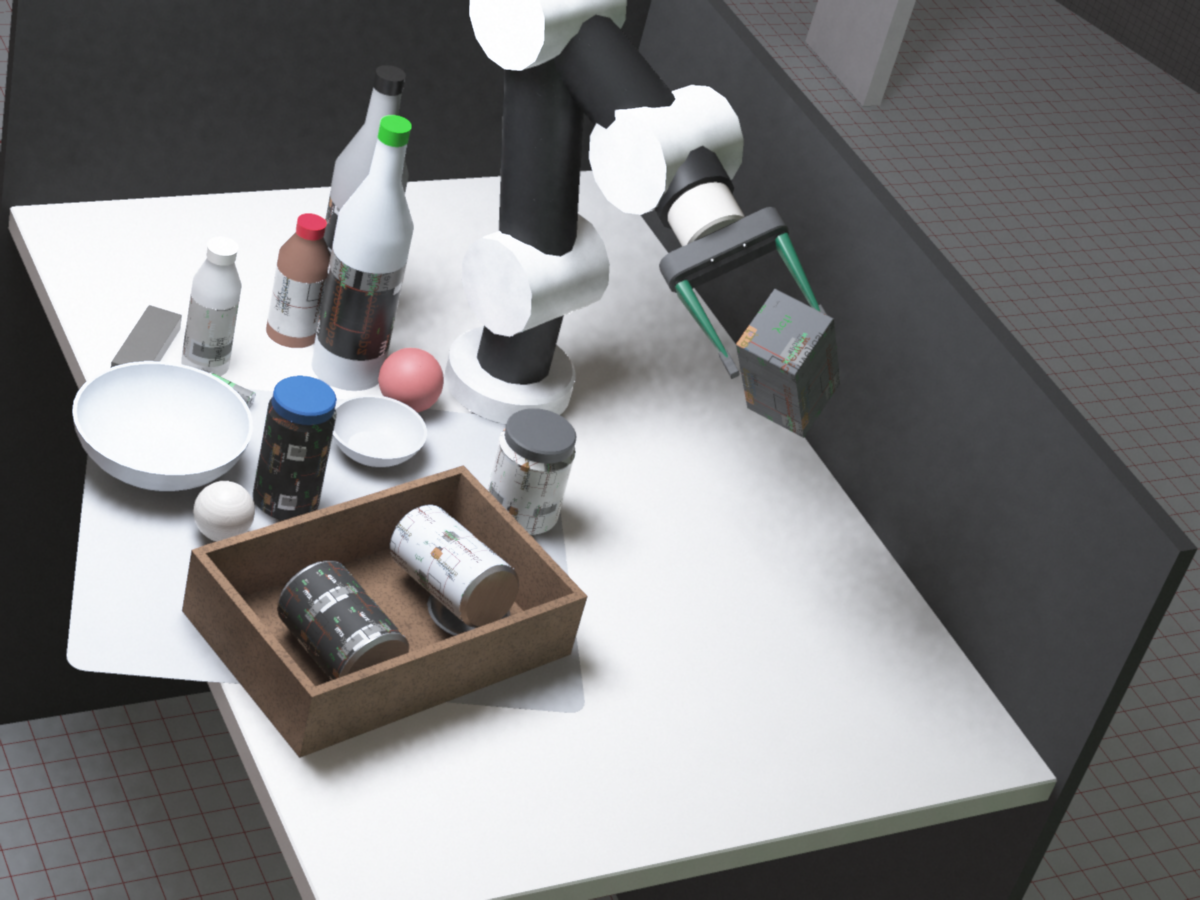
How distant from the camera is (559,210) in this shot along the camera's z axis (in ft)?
7.821

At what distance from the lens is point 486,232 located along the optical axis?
2.764 meters

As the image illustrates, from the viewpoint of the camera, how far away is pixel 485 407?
97.69 inches

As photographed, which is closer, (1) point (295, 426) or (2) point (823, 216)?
(1) point (295, 426)

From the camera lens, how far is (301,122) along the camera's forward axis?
2688 mm

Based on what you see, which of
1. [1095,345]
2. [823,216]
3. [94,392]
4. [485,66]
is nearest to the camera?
[94,392]

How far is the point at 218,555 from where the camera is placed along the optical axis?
7.041ft

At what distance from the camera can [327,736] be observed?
207.7cm

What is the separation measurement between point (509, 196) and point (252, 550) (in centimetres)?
46.1

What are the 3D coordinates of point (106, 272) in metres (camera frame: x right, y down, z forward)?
(-0.521, -0.187, 2.545)

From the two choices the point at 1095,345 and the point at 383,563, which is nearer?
the point at 383,563

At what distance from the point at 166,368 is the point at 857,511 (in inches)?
28.51

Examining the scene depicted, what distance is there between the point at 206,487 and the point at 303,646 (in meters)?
0.202

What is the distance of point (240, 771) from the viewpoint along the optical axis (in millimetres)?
3142

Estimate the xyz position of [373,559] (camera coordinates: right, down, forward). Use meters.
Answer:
(-0.215, 0.104, 2.284)

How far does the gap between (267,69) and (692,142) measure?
563 millimetres

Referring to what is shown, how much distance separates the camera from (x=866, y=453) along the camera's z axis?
2.490 meters
